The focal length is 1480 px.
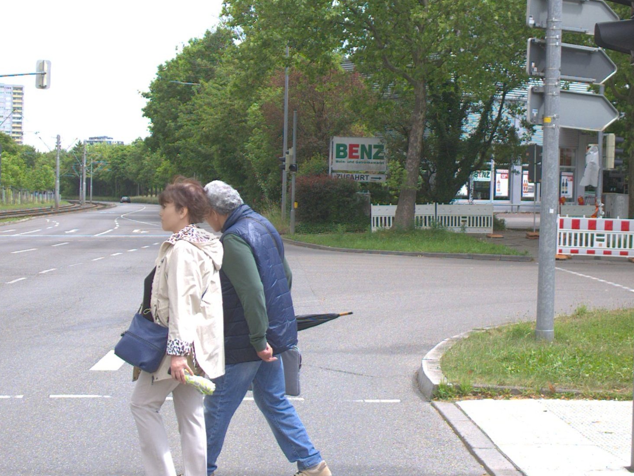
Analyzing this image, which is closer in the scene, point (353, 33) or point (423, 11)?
point (353, 33)

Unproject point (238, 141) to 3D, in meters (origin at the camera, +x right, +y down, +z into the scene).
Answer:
(-3.93, -4.76, 73.84)

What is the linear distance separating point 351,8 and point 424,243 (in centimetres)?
696

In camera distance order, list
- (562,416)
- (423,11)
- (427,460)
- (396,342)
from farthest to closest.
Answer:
(423,11) > (396,342) > (562,416) > (427,460)

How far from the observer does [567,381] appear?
1156 cm

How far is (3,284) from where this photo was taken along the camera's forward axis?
2406 cm

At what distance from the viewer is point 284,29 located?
4275 cm

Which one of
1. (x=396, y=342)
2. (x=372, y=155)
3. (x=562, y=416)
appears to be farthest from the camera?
(x=372, y=155)

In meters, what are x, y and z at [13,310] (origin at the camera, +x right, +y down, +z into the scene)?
(-3.85, 0.92, 18.72)

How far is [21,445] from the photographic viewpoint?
29.4 ft

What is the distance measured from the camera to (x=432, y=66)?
46.8m

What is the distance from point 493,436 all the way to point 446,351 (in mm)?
5239

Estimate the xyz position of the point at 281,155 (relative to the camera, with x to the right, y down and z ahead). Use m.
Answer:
(-1.43, -3.28, 58.99)

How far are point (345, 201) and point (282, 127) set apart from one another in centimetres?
889

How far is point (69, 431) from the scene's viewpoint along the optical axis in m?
9.65

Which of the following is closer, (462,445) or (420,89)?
(462,445)

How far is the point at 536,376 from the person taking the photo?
11726mm

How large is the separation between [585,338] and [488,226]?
111 feet

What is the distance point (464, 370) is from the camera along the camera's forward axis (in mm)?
11972

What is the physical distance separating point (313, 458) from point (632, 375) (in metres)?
5.20

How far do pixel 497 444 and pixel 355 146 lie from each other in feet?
152

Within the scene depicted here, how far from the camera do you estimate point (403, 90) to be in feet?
166

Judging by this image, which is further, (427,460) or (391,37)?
(391,37)
